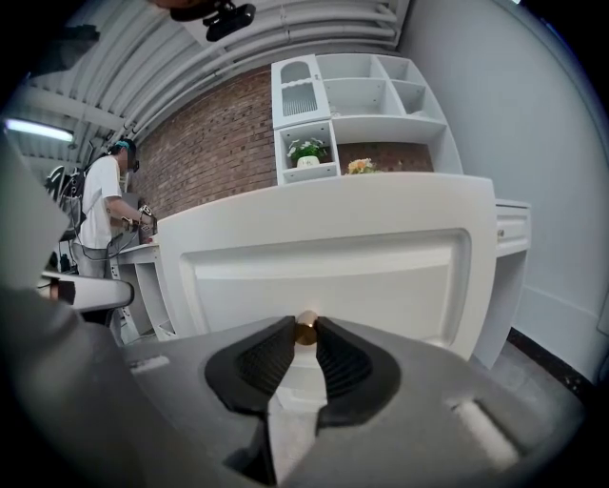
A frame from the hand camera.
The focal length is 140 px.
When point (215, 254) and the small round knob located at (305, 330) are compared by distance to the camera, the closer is the small round knob located at (305, 330).
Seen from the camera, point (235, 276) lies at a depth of 12.2 cm.
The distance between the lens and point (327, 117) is 57.8 cm.
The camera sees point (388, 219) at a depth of 9.5 cm.
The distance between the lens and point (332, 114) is 65.9 cm.
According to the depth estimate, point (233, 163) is 100.2 cm from the camera.
